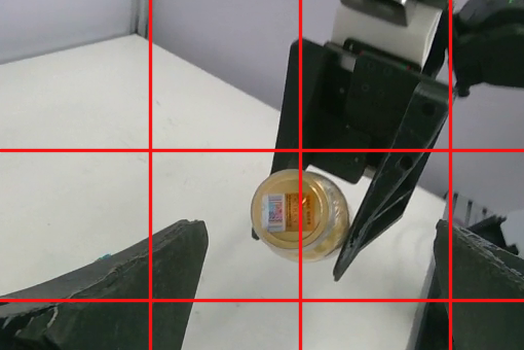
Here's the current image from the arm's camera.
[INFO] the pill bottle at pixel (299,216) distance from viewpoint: 19 centimeters.
